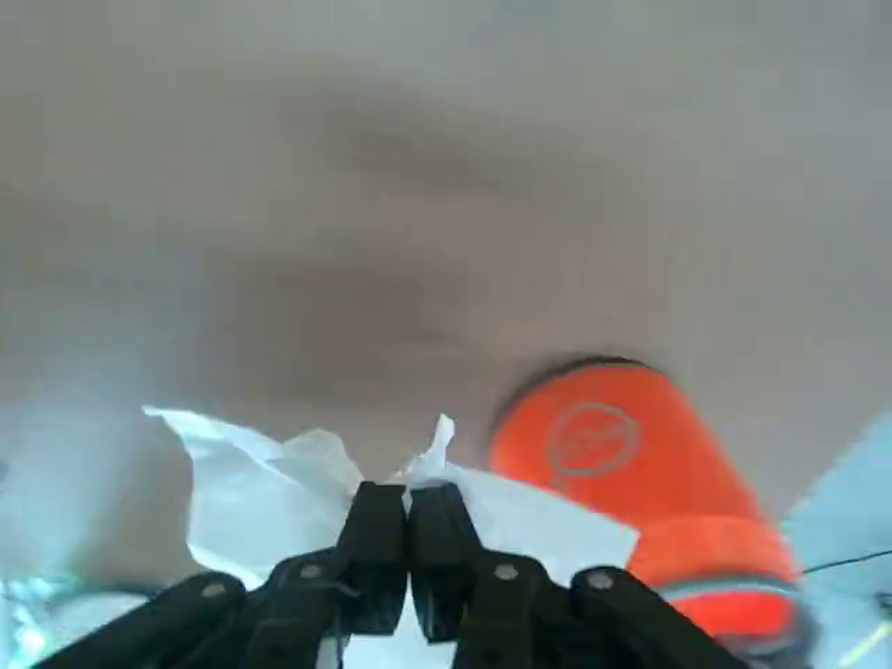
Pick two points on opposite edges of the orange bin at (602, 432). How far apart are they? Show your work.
Real size ≈ 22.5 cm
Edge pixels: (528, 385), (795, 585)
Size in the image = sqrt((795 - 528)^2 + (585 - 385)^2) = 334 px
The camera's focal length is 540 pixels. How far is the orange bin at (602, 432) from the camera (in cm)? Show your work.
Depth = focal length * real size / size in the image = 540 * 22.5 / 334 = 36.4 cm
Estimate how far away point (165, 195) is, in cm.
35.1
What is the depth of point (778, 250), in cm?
41.2
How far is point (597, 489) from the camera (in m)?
0.343
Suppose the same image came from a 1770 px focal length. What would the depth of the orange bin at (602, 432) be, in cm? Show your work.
Depth = focal length * real size / size in the image = 1770 * 22.5 / 334 = 119.2 cm
